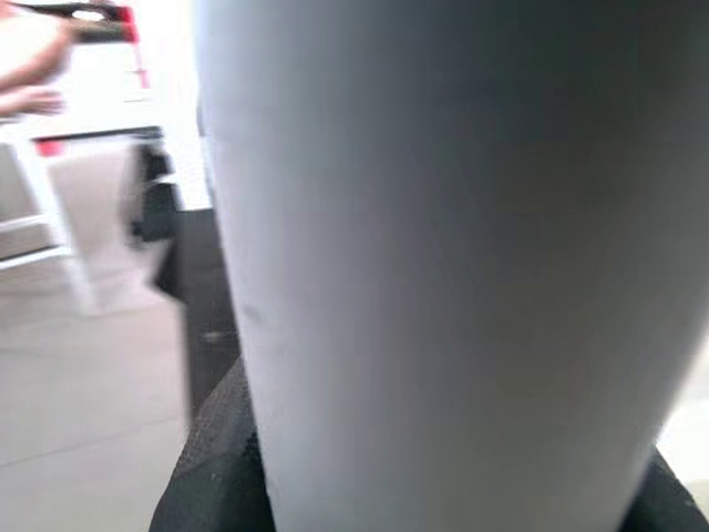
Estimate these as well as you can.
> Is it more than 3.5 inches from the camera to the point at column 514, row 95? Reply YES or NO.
NO
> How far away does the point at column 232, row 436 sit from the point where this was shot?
2.6 inches
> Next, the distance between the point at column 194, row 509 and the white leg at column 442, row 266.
1.8 inches
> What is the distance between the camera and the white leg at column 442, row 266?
1.9 inches
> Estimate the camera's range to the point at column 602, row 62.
1.6 inches
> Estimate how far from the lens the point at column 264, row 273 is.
2.2 inches
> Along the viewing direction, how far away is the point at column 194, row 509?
2.3 inches
